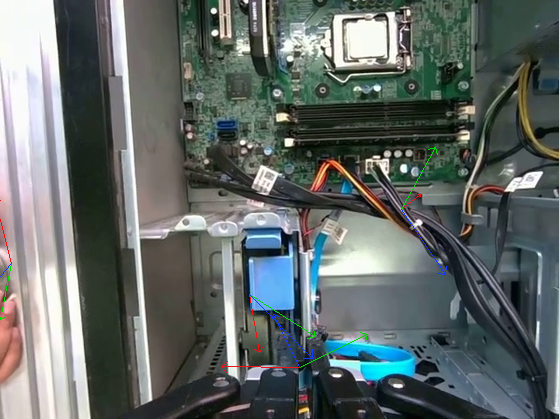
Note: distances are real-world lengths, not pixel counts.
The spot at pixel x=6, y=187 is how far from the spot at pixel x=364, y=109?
34.6 cm
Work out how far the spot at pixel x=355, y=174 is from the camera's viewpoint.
25.6 cm
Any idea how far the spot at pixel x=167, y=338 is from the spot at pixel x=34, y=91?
26.7 cm
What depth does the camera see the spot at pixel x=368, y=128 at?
29.0 cm
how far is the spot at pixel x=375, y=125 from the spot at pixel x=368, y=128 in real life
0.7 cm
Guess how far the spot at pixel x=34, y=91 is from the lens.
32.3 cm
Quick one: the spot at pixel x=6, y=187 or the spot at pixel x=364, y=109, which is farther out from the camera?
the spot at pixel x=6, y=187
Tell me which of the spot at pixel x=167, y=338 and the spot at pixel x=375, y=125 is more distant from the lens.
the spot at pixel x=375, y=125
